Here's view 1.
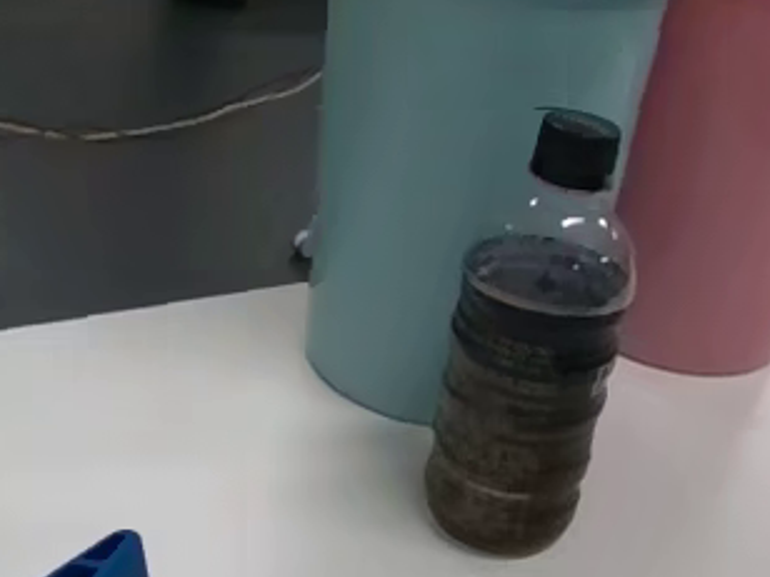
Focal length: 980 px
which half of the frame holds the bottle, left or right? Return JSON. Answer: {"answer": "right"}
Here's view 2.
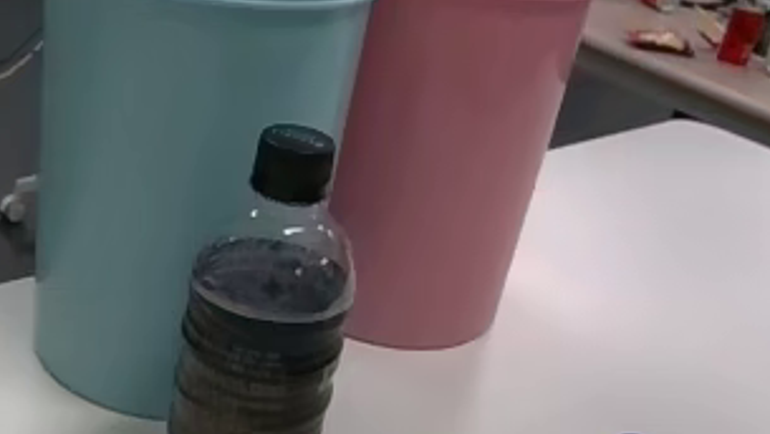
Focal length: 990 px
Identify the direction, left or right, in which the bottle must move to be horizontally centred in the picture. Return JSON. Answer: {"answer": "right"}
